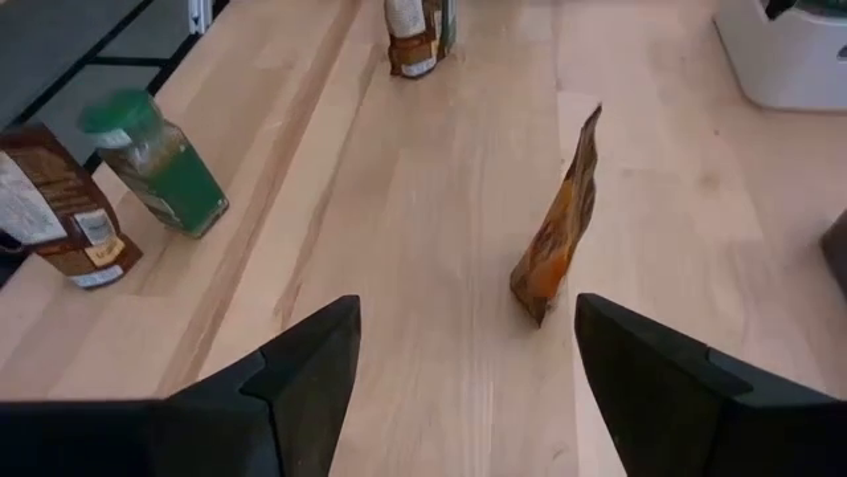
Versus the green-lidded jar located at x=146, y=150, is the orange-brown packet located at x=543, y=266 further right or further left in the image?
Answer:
Right.
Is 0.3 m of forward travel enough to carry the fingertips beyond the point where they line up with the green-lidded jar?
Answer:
Yes.
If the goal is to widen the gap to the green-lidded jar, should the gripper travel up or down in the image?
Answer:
Down.
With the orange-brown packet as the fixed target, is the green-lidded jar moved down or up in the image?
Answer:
Down.
